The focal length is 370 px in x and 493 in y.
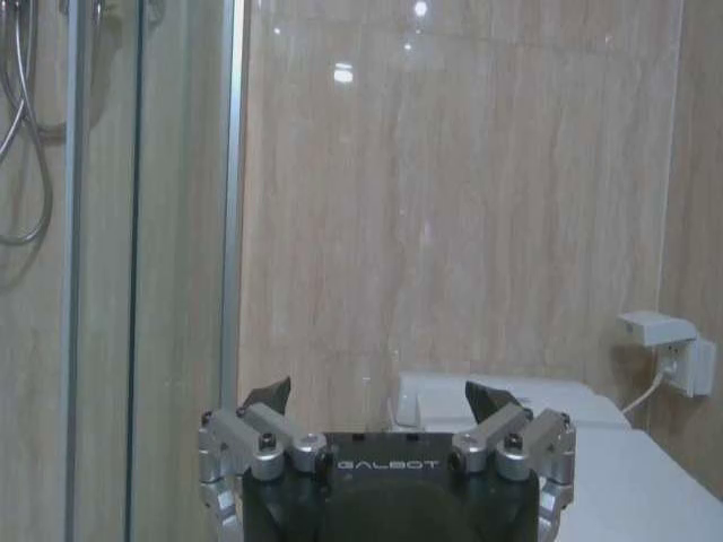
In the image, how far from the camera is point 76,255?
42.2 centimetres

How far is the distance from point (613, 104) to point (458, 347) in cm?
62.4

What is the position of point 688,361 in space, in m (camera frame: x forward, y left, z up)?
(0.814, -0.730, -0.146)

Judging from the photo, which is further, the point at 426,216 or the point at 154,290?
the point at 426,216

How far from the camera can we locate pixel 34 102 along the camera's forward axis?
86.8 centimetres

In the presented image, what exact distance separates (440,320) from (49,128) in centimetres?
99.3

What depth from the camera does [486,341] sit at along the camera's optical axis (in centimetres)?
90.5

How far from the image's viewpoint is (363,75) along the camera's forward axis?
0.902m

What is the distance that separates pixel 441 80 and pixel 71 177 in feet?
2.548

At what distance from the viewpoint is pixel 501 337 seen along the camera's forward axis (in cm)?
90.8

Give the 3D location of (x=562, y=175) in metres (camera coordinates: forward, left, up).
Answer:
(0.927, -0.505, 0.189)

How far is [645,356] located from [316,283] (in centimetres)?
83.3

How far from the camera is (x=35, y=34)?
34.18 inches

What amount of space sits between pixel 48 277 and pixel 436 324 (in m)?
0.931

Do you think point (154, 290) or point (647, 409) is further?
point (647, 409)

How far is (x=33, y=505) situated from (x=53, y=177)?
0.580m

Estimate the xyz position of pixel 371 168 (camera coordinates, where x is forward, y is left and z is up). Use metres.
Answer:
(0.900, -0.020, 0.194)

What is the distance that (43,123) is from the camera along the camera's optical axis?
873 millimetres

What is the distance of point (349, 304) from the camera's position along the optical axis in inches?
34.91

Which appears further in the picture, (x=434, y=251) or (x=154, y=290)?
(x=434, y=251)

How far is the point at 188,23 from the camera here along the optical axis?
0.663 meters
